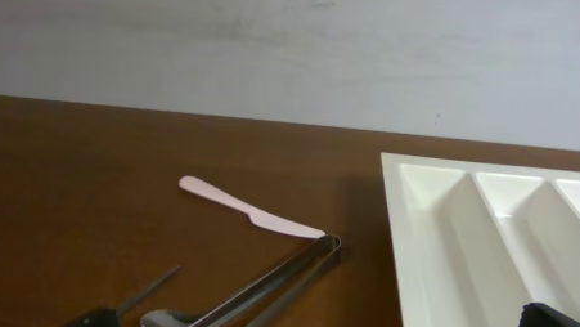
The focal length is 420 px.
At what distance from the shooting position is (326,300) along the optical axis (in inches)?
12.62

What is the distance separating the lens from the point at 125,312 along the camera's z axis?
1.003 feet

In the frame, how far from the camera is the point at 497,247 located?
322 millimetres

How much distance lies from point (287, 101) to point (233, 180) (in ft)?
0.642

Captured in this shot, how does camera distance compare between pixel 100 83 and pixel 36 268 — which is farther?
pixel 100 83

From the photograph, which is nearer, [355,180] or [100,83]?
[355,180]

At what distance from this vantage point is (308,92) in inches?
24.25

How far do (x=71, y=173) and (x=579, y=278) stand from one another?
1.679 feet

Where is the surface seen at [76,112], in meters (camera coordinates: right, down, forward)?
(-0.308, -0.073, 0.633)

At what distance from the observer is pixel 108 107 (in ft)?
2.145

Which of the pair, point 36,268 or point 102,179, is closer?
point 36,268

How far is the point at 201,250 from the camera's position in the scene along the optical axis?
14.51 inches

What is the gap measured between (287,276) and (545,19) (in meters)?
0.477

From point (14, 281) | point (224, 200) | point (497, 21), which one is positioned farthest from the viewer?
point (497, 21)

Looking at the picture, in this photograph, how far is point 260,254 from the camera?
1.206ft

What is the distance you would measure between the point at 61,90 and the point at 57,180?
26.4 cm

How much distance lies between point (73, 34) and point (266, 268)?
48.4 cm

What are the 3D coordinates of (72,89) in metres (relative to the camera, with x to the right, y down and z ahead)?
(-0.329, -0.112, 0.665)

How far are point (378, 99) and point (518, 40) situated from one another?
0.663 ft

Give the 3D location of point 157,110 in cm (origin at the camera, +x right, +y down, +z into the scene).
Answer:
(-20.1, -8.1, 65.9)

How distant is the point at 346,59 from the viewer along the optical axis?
58.7 centimetres

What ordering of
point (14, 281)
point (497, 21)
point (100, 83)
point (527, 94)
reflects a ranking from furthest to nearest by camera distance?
point (100, 83) → point (527, 94) → point (497, 21) → point (14, 281)

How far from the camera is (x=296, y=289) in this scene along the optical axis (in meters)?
0.326
